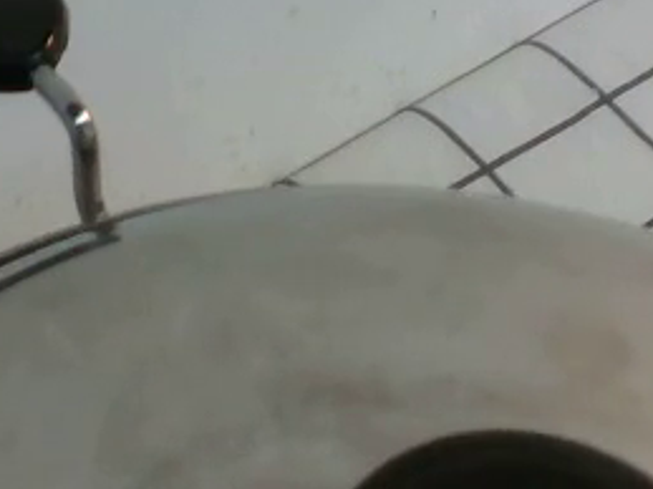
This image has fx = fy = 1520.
<question>Judge whether the spot at pixel (407,167) lies more than 90 centimetres away from the camera.</question>
<answer>No</answer>
<question>What's the depth of the spot at pixel (97,11) in this frame? I need it in centimeters. Number only.</question>
<answer>34.5</answer>
<question>How much distance separates the camera from the spot at pixel (591,13)? I need it in centimeters. Number only.</question>
<answer>53.1</answer>
<question>How far does the spot at pixel (591,13) sit from the spot at pixel (407,167)? I need it in centimeters. Number only.</question>
<answer>10.3</answer>
<question>How far back from the lens is the spot at pixel (155,18)? I need it in centimeters. Number only.</question>
<answer>35.9</answer>
<question>Tell me the distance between the camera and the spot at pixel (374,167). I need it in centimeters. Number only.</question>
<answer>47.0</answer>
<question>From the spot at pixel (523,26), how far is the spot at pixel (97,11)? I need it in centimeters. Number only.</question>
<answer>16.9</answer>
